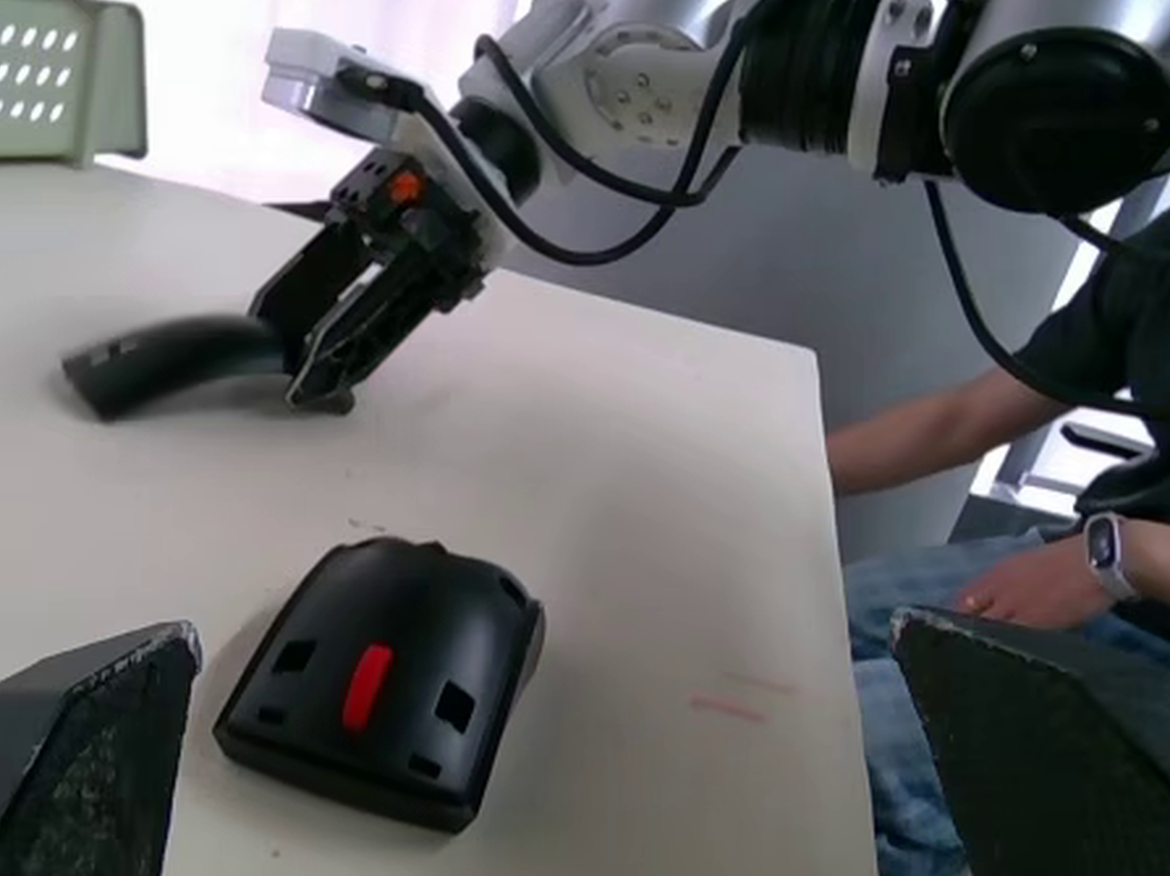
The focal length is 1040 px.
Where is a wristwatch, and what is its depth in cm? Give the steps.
Location: (1105, 532)
Opposite edges: (1099, 516), (1117, 601)
Size in pixels = √((1117 - 1099)² + (601 - 516)²) = 87 px
Real size ≈ 6.9 cm
Distance = focal length × real size / size in pixels = 1040 × 6.9 / 87 = 82.5 cm
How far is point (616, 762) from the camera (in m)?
0.244
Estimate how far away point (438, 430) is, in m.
0.422
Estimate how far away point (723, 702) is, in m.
0.279
